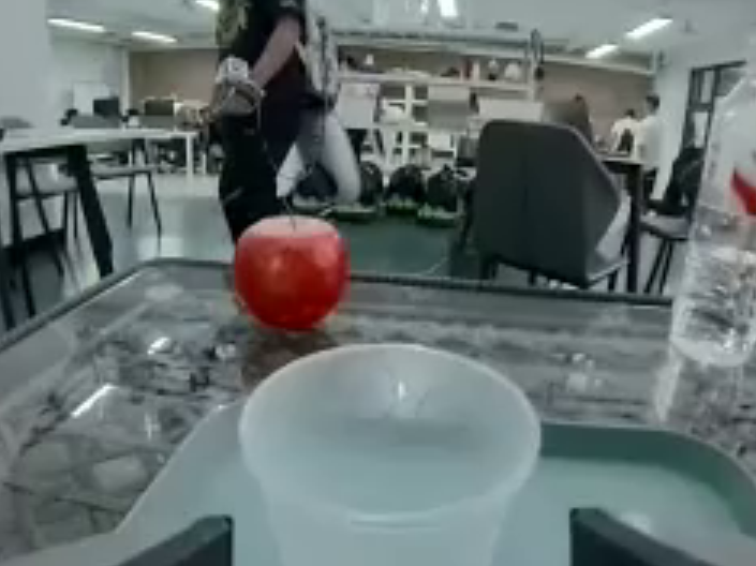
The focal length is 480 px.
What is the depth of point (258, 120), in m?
1.569
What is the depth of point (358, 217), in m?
3.626
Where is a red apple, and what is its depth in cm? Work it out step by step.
Location: (291, 271)
Edges: (291, 217), (291, 332)
Apparent span = 332 - 217 = 115 px
True span ~ 7.7 cm
Distance = focal length * true span / apparent span = 480 * 7.7 / 115 = 32.1 cm
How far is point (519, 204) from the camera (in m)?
1.293
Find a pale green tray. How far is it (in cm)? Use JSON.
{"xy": [722, 483], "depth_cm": 19.0}
